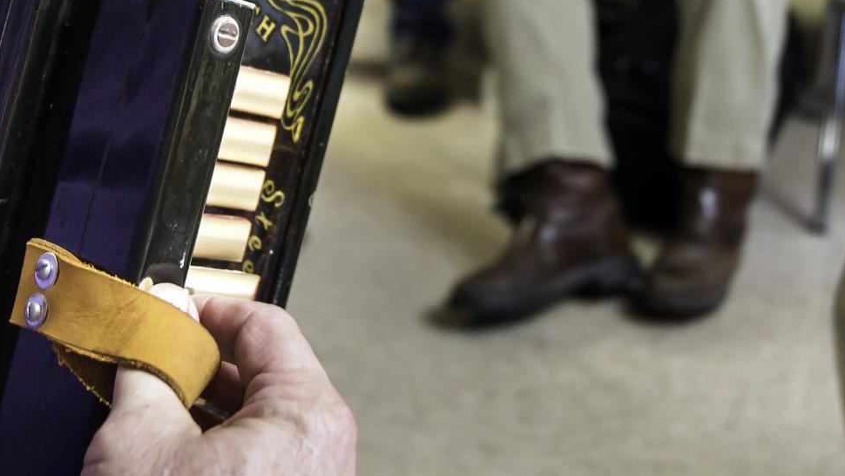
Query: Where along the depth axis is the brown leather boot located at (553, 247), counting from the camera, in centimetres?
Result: Approx. 231.7 cm
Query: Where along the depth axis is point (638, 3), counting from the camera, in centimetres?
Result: Approx. 263.0 cm
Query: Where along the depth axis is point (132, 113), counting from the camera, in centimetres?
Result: Approx. 112.2 cm
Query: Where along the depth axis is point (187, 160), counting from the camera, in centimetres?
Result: Approx. 113.1 cm
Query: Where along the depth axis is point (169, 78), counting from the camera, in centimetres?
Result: Approx. 112.2 cm
